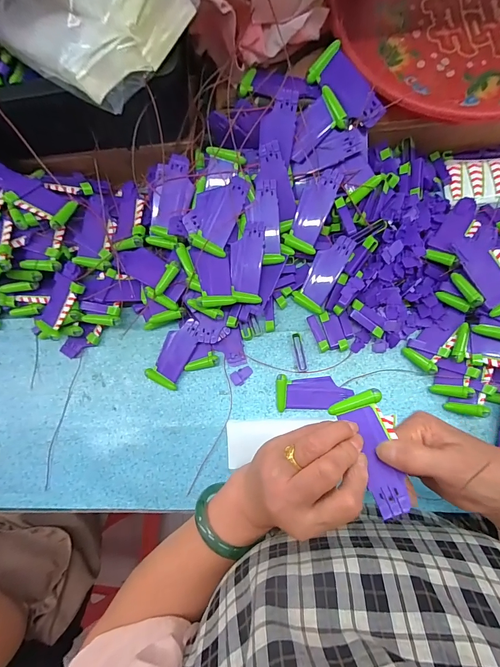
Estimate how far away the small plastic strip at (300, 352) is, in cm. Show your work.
Opposite edges: (295, 332), (302, 373)
True size ≈ 4.9 cm
Size in the image = √((302 - 295)² + (373 - 332)²) = 42 px
Focal length ≈ 330 px
Depth = focal length · true size / size in the image = 330 · 4.9 / 42 = 38.5 cm
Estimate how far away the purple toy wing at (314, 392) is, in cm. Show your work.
Opposite edges: (275, 394), (353, 394)
True size ≈ 9.1 cm
Size in the image = 353 - 275 = 78 px
Depth = focal length · true size / size in the image = 330 · 9.1 / 78 = 38.5 cm
